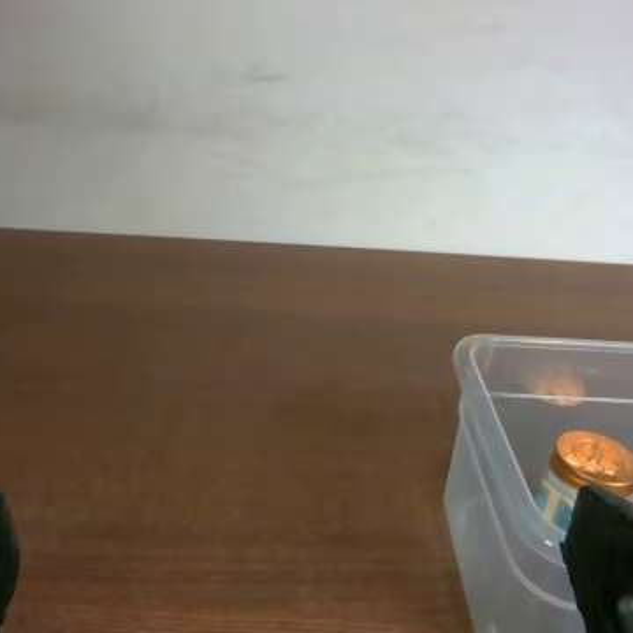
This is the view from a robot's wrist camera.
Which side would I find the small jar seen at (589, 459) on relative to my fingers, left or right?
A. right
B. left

A

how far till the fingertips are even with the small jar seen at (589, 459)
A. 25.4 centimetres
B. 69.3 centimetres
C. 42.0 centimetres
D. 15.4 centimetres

D

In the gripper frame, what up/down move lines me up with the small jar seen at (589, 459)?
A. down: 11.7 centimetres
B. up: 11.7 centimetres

A

